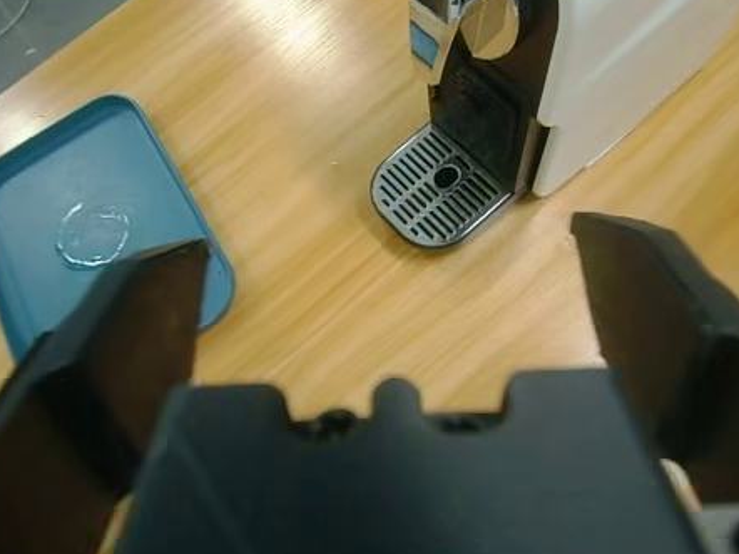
Judging by the photo, is the perforated metal drip grille more to the left or more to the right than the blue tray at (89, 193)?

Right.

Do you think the perforated metal drip grille is too wide for the gripper fingers if they open to 2 inches?

Yes.

